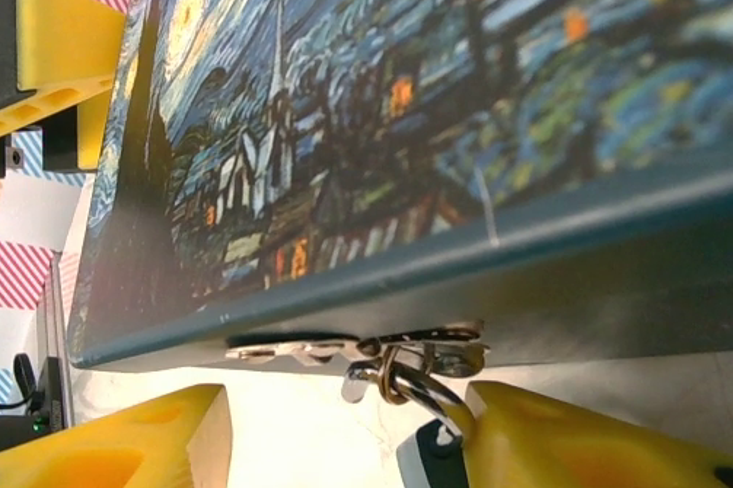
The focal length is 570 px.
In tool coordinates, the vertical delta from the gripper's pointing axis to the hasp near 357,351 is three centimetres up.
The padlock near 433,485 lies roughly two centimetres from the fingertips.
